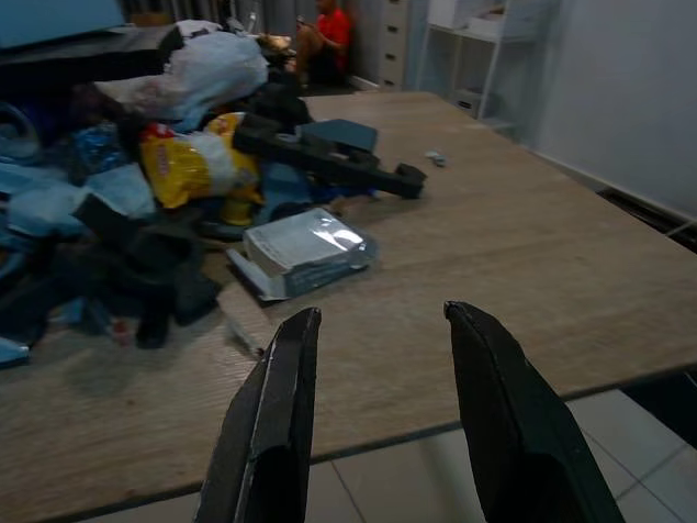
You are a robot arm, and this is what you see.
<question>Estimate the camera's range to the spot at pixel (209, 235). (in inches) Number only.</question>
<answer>14.9</answer>
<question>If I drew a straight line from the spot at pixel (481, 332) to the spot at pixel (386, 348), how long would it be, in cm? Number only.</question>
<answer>20.4</answer>
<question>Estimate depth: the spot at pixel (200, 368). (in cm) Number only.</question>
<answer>27.0</answer>
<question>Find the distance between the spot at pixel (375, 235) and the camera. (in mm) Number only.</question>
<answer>406</answer>
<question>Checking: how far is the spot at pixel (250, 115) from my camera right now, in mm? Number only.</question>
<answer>388</answer>
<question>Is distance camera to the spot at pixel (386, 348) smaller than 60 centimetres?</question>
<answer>Yes.</answer>
